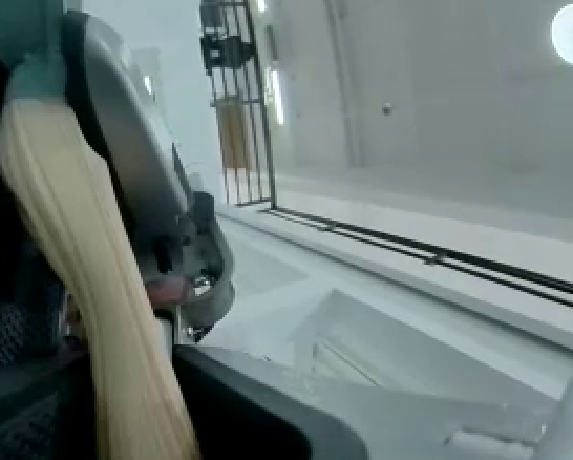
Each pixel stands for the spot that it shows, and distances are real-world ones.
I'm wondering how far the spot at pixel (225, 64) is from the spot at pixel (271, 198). 212.2 centimeters.
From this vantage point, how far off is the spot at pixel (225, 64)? 426.5 centimeters.
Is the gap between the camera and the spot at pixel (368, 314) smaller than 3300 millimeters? Yes.
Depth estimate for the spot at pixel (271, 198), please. 490.9 centimeters.
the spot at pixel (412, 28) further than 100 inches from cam Yes.
